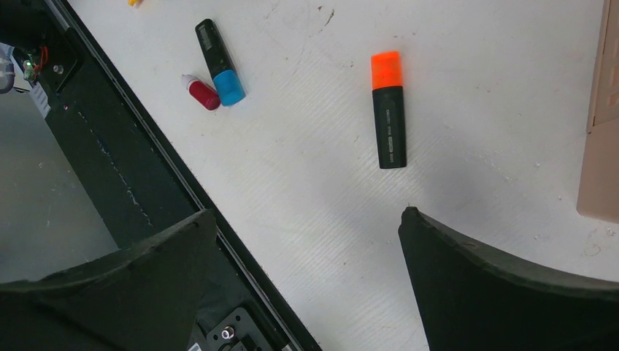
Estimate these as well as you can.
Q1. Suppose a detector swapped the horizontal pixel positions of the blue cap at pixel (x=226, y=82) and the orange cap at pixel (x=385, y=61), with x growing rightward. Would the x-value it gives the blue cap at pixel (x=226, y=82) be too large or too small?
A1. too large

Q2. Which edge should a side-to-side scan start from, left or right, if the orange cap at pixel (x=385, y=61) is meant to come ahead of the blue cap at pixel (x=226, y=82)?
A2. right

